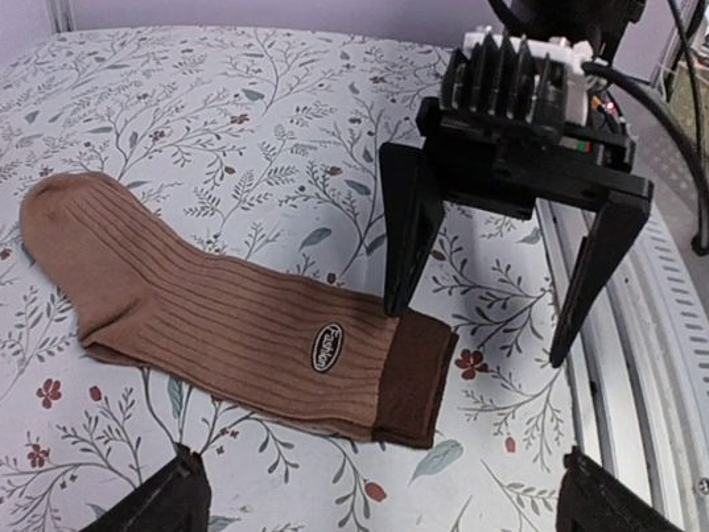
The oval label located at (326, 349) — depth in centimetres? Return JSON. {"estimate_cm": 21.9}
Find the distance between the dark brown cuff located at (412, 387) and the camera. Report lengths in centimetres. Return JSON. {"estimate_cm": 20.7}
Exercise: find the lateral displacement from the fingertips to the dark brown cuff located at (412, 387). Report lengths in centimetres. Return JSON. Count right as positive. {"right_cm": 1.5}
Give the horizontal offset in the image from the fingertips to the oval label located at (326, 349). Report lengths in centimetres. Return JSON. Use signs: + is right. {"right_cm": -2.7}
